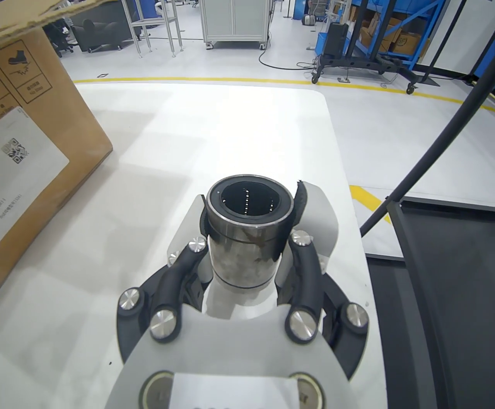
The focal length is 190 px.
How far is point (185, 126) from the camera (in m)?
0.30
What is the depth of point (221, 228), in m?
0.10
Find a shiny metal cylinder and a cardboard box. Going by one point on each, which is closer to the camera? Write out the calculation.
Shiny metal cylinder: pixel (246, 238), depth ≈ 9.2 cm
Cardboard box: pixel (406, 44), depth ≈ 191.4 cm
Comparison: 9.2 < 191.4
Closer: shiny metal cylinder
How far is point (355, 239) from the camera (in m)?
0.18
